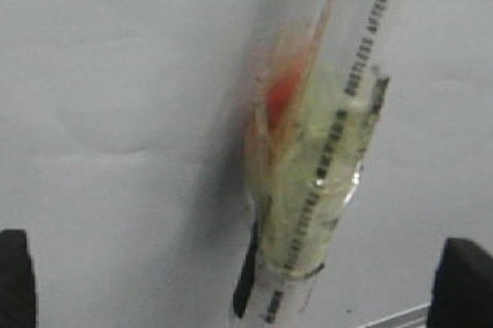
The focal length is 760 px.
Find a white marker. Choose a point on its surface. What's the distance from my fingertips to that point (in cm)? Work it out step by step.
Where the fingertips would meet: at (236, 287), depth ≈ 11.6 cm
White marker: at (322, 89), depth ≈ 13.5 cm
Forward = object depth − fingertip depth = 13.5 − 11.6 = 1.9 cm
Right of the fingertips ≈ 1.5 cm
Down from the fingertips ≈ -3.0 cm
Total distance = √(forward² + right² + down²) = √(1.9² + 1.5² + (-3.0)²) = 3.9 cm
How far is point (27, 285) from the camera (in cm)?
10.3
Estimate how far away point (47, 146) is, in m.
0.127
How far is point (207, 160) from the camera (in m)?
0.148
